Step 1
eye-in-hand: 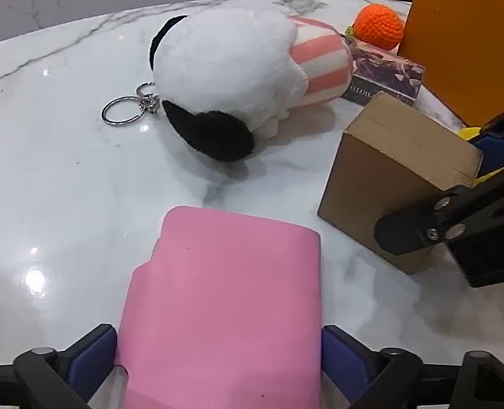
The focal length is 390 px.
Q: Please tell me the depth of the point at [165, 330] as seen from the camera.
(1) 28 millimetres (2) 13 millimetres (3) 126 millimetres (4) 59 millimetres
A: (3) 126 millimetres
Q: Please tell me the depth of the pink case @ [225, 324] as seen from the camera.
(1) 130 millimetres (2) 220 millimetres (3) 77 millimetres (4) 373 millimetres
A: (1) 130 millimetres
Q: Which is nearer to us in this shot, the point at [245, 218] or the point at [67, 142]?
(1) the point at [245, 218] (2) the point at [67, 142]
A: (1) the point at [245, 218]
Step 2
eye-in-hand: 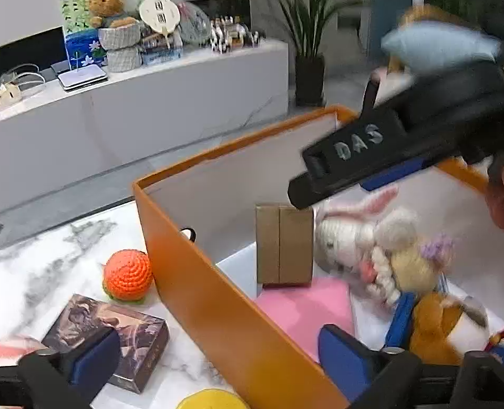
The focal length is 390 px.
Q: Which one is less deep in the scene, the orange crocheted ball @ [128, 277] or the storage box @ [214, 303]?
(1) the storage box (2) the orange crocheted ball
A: (1) the storage box
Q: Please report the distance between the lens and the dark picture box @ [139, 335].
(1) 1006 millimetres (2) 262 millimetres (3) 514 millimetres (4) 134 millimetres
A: (2) 262 millimetres
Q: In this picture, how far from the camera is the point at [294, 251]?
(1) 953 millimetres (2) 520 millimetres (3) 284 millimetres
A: (3) 284 millimetres
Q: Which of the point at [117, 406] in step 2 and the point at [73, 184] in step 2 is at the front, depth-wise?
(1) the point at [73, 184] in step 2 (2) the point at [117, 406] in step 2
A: (2) the point at [117, 406] in step 2
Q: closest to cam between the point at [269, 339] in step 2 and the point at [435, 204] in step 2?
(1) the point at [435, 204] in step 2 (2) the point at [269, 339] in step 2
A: (2) the point at [269, 339] in step 2
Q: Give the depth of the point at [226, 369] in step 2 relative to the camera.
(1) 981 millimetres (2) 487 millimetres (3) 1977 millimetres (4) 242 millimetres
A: (4) 242 millimetres
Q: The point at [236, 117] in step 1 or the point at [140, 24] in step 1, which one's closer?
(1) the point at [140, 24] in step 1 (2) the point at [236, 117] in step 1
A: (2) the point at [236, 117] in step 1
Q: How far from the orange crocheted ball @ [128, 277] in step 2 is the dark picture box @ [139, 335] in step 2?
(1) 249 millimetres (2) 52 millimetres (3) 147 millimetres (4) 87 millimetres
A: (2) 52 millimetres
